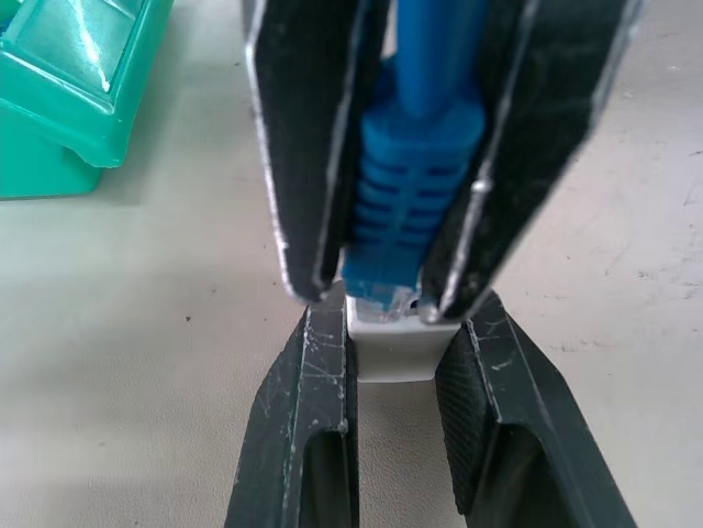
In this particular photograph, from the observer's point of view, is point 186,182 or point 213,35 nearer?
point 186,182

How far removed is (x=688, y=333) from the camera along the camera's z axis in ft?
0.308

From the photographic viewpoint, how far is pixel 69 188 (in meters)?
0.130

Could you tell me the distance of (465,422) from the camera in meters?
0.065

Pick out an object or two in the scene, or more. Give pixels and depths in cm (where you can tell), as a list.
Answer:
- white coupler (387,350): 7.4 cm
- blue cable (415,186)

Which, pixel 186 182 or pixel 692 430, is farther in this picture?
pixel 186 182

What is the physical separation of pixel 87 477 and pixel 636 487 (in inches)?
4.44

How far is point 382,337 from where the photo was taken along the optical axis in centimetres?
7.0

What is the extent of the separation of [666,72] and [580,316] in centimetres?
8.7

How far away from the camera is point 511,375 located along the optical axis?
0.203 ft

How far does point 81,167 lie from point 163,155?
24 millimetres

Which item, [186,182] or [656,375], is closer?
[656,375]

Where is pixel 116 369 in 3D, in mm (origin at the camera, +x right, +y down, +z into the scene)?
(-57, 25, 104)

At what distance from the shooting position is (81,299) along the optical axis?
115 millimetres

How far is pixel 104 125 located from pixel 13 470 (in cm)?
8.5

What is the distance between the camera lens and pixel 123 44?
12.8cm

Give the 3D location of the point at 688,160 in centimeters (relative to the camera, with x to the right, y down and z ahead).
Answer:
(9.0, -2.8, 11.4)

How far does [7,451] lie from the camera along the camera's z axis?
0.322 feet
